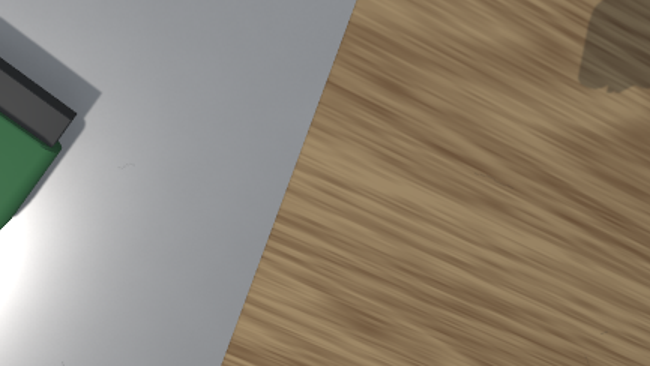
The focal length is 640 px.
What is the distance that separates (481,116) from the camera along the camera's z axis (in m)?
0.19

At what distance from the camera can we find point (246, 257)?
7.85 inches

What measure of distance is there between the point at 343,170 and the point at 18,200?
9.4 cm

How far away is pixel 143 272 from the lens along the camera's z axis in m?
0.20

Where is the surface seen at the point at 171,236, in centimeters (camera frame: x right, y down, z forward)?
(-4.7, 1.6, 19.5)

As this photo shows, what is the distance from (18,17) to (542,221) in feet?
0.53

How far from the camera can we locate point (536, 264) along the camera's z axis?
20.8 centimetres

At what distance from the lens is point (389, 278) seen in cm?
20.6

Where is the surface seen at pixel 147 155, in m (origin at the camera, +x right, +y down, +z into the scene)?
(-0.052, -0.008, 0.185)

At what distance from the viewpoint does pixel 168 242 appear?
0.642 ft

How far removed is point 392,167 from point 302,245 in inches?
1.44

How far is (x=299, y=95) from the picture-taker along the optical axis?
0.18 meters

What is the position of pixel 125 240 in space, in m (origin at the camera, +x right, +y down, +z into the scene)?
(-0.062, 0.018, 0.194)

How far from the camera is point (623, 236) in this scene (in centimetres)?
20.6

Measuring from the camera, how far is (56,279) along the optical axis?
19.8 cm
